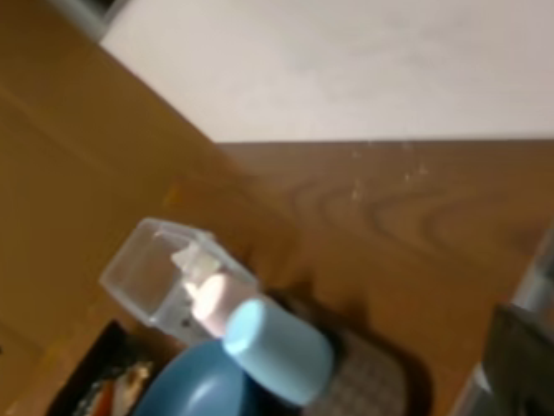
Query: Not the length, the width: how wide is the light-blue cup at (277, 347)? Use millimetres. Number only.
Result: 66
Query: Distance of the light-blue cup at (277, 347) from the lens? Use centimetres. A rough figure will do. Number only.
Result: 47
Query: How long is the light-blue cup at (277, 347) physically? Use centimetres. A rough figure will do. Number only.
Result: 10
